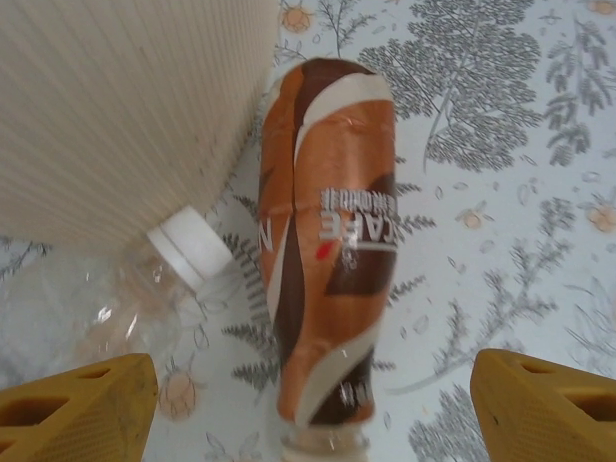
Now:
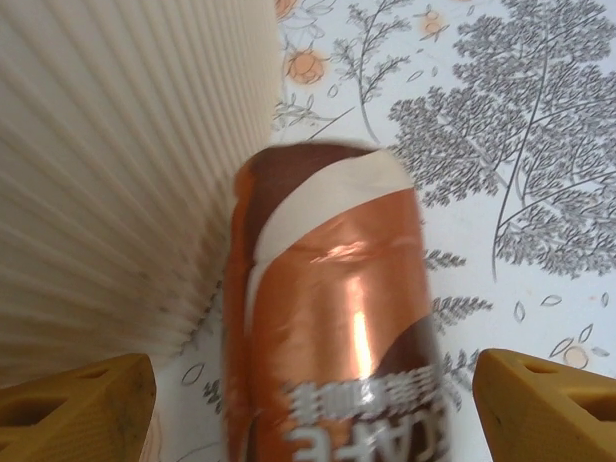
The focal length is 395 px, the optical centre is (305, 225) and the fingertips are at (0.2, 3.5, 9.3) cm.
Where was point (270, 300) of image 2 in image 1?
[311, 145]
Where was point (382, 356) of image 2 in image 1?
[370, 182]
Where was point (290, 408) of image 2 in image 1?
[320, 199]
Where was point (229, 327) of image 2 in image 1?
[281, 164]
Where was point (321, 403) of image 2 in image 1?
[337, 198]
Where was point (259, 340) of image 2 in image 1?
[303, 165]
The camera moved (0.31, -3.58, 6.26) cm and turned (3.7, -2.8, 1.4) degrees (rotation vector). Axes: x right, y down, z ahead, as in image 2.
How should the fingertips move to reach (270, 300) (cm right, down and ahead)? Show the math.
Same point in image 1: (311, 145)
Lens distortion: small
With the camera's turn undone = (311, 145) rotated by (-3.7, 2.8, -1.4) degrees = (329, 171)
Disparity in y = 171 − 300 = -129 px
Pixels from centre = 171 − 225 = -54 px
Depth = (focal length × move down − pixels from centre × move ahead) / disparity = (395 × (-3.58) − (-54) × 6.26) / (-129) = (-1414.1 − (-338.04)) / (-129) = -1076.06 / (-129) = 8.3 cm
Right of the camera = (x − centre x) × depth / focal length = (270 − 305) × 8.3 / 395 = -0.7 cm
Down from the camera = (y − centre y) × depth / focal length = (300 − 225) × 8.3 / 395 = 1.6 cm
Offset = (right, down, depth) − fingertips = (-0.7, 1.6, 8.3) − (0.2, 3.5, 9.3) = (-0.9, -1.9, -1.0) cm
Between the fingers? no
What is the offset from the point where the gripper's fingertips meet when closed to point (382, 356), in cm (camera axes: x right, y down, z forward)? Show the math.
Same point in image 1: (370, 182)
Lens distortion: small
With the camera's turn undone = (370, 182) rotated by (-3.7, 2.8, -1.4) degrees = (389, 206)
Disparity in y = 206 − 356 = -150 px
Pixels from centre = 206 − 225 = -19 px
Depth = (focal length × move down − pixels from centre × move ahead) / disparity = (395 × (-3.58) − (-19) × 6.26) / (-150) = (-1414.1 − (-118.94)) / (-150) = -1295.16 / (-150) = 8.6 cm
Right of the camera = (x − centre x) × depth / focal length = (382 − 305) × 8.6 / 395 = 1.7 cm
Down from the camera = (y − centre y) × depth / focal length = (356 − 225) × 8.6 / 395 = 2.9 cm
Offset = (right, down, depth) − fingertips = (1.7, 2.9, 8.6) − (0.2, 3.5, 9.3) = (1.5, -0.6, -0.7) cm
Between the fingers? yes
